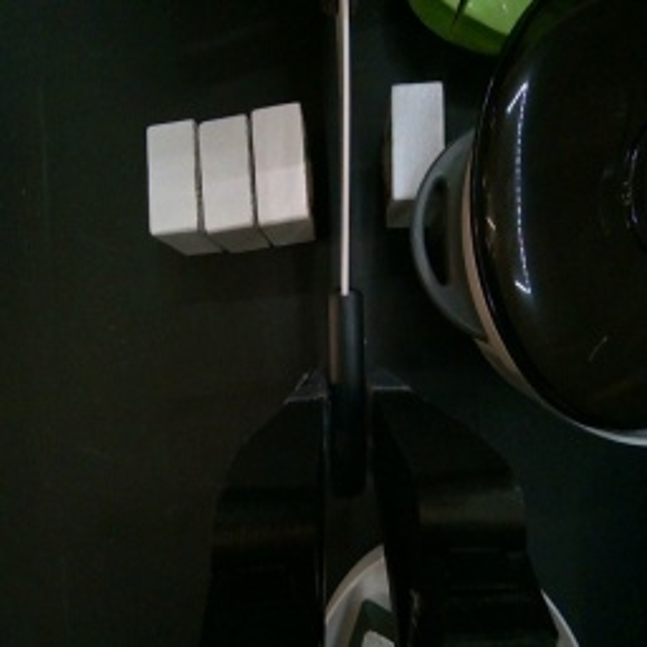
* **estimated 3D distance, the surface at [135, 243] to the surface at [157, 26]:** 8.8 cm
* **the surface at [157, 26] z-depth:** 20.6 cm
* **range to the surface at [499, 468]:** 7.7 cm
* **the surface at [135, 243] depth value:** 19.5 cm
